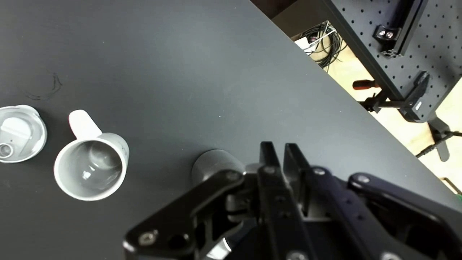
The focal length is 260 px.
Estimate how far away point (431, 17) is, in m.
0.56
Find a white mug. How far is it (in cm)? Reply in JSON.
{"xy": [92, 160], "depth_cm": 45.2}
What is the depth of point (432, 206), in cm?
10.3
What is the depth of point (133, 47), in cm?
45.9
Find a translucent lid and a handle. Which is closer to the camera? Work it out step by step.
Translucent lid: at (23, 129), depth: about 41.8 cm
Handle: at (85, 129), depth: about 36.2 cm
Comparison: 36.2 < 41.8
Answer: handle
